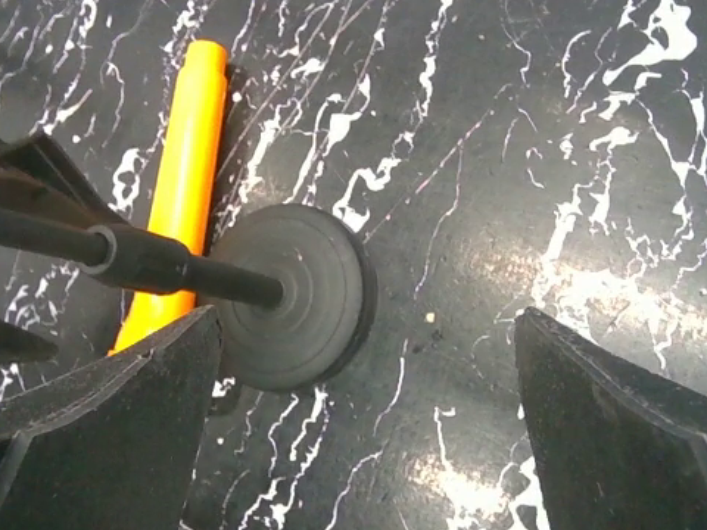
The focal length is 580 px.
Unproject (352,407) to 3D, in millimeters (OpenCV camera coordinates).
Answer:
(0, 78, 319)

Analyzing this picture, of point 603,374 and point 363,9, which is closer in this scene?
point 603,374

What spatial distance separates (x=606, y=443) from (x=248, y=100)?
13.30 inches

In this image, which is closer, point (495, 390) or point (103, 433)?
point (103, 433)

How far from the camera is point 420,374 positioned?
1.014 feet

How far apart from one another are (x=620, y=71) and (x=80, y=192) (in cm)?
30.7

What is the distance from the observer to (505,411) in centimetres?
29.1

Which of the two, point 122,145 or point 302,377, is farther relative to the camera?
point 122,145

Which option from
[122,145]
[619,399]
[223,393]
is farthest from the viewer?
[122,145]

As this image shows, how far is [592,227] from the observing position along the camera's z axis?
0.953ft

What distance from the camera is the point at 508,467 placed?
28.6 cm

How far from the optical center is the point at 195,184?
35.0cm

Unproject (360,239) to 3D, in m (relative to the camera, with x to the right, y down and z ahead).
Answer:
(0.004, -0.015, 0.335)

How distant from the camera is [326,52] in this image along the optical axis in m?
0.364

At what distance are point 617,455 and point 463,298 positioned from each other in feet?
0.732

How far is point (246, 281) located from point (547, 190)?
163 mm

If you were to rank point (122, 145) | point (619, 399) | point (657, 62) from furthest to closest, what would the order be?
point (122, 145)
point (657, 62)
point (619, 399)

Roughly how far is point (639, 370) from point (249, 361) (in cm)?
25.5

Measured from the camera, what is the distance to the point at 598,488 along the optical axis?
0.308 ft

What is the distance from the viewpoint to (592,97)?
301 mm

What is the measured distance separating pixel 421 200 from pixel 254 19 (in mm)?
181

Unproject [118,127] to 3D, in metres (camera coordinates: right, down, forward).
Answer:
(-0.169, -0.099, 0.415)

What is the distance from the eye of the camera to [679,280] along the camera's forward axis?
0.894ft
